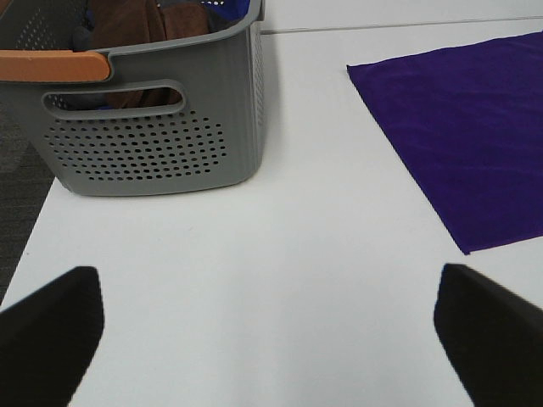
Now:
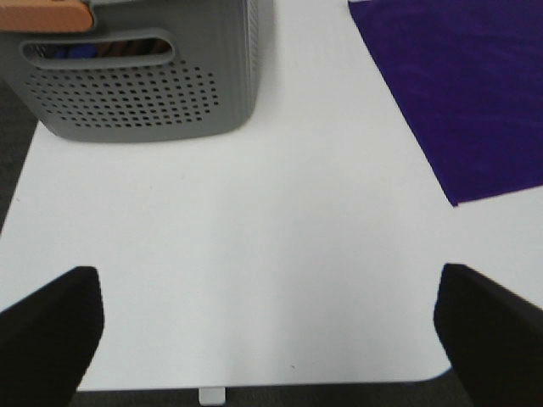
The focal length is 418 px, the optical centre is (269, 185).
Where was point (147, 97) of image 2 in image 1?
[158, 149]
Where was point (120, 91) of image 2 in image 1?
[133, 143]
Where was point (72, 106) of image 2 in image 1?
[87, 159]
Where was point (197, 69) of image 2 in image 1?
[205, 119]
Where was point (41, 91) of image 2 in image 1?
[59, 144]
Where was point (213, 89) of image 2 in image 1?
[221, 140]
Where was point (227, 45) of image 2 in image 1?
[234, 96]
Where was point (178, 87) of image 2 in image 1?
[188, 138]
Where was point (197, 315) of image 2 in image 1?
[199, 369]
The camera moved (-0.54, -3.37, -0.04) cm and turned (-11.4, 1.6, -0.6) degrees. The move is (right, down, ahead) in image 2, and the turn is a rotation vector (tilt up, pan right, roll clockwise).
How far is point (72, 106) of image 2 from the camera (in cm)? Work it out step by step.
Same point in image 1: (87, 159)
Lens distortion: small
Corrected for the turn = (87, 159) rotated by (11.4, -1.6, 0.6) degrees = (67, 70)
Shift in y = 70 − 106 = -36 px
Pixels from centre = 70 − 185 = -115 px
Depth = (focal length × move down − pixels from centre × move ahead) / shift = (418 × (-3.37) − (-115) × (-0.04)) / (-36) = (-1408.66 − 4.6) / (-36) = -1413.26 / (-36) = 39.3 cm
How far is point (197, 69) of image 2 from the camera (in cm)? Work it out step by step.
Same point in image 1: (205, 119)
Lens distortion: small
Corrected for the turn = (205, 119) rotated by (11.4, -1.6, 0.6) degrees = (190, 28)
Shift in y = 28 − 69 = -41 px
Pixels from centre = 28 − 185 = -157 px
Depth = (focal length × move down − pixels from centre × move ahead) / shift = (418 × (-3.37) − (-157) × (-0.04)) / (-41) = (-1408.66 − 6.28) / (-41) = -1414.94 / (-41) = 34.5 cm
